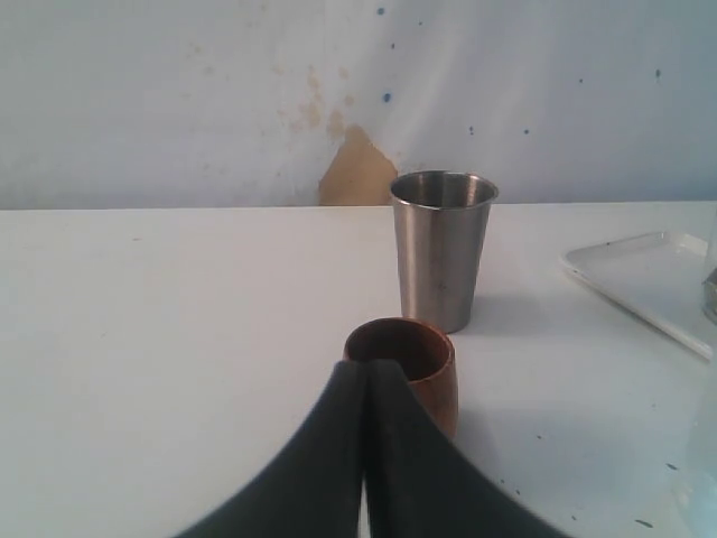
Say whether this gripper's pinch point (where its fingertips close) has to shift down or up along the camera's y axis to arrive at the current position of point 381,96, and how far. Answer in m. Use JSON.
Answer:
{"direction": "up", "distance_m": 0.217}

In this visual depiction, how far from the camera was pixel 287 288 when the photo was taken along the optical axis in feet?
1.81

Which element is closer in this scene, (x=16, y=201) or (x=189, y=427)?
(x=189, y=427)

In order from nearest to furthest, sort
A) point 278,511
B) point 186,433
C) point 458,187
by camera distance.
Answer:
1. point 278,511
2. point 186,433
3. point 458,187

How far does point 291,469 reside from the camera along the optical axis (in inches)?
2.94

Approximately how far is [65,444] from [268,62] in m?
0.47

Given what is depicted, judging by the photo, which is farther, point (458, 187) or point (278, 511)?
point (458, 187)

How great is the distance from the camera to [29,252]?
62.8cm

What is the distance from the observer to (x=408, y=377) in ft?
1.20

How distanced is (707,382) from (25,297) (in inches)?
23.18

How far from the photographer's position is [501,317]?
0.50 meters

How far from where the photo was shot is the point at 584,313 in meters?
0.51

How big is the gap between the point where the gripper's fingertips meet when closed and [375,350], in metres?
0.25

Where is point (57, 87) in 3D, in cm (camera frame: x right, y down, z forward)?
(-36.5, -19.1, 68.0)

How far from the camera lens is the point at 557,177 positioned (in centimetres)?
75.2

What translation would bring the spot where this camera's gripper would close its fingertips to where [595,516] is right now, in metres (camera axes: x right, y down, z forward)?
(0.134, 0.123, 0.198)

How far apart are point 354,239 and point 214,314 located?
0.669ft

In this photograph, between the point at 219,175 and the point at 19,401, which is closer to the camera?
the point at 19,401

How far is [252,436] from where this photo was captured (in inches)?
14.71

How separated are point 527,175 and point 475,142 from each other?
88 mm

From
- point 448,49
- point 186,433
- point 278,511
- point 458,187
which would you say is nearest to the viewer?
point 278,511

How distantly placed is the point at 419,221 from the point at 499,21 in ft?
1.14

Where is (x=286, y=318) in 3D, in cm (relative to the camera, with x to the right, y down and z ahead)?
(-6.4, 6.8, 50.2)

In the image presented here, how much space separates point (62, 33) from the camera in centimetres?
64.9

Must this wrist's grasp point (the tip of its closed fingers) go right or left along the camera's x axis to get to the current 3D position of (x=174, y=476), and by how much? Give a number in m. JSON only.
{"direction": "left", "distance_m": 0.115}

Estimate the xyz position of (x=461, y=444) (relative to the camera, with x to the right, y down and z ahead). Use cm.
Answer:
(6.9, 13.2, 36.6)

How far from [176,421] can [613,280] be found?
43.3cm
